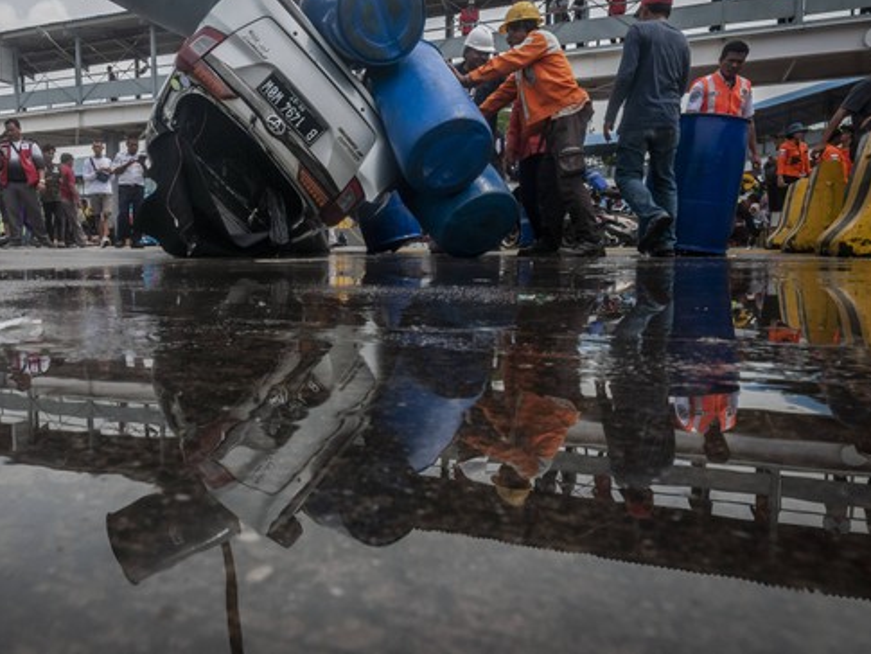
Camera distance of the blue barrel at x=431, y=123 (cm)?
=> The depth is 458.7 cm.
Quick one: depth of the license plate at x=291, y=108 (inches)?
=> Depth: 180.8 in.
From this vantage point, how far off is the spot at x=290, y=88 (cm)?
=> Its depth is about 458.3 cm.
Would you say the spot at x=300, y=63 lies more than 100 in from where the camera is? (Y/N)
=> Y
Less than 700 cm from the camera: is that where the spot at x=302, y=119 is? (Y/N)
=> Y
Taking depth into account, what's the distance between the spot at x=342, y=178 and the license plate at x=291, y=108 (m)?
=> roughly 0.466 m
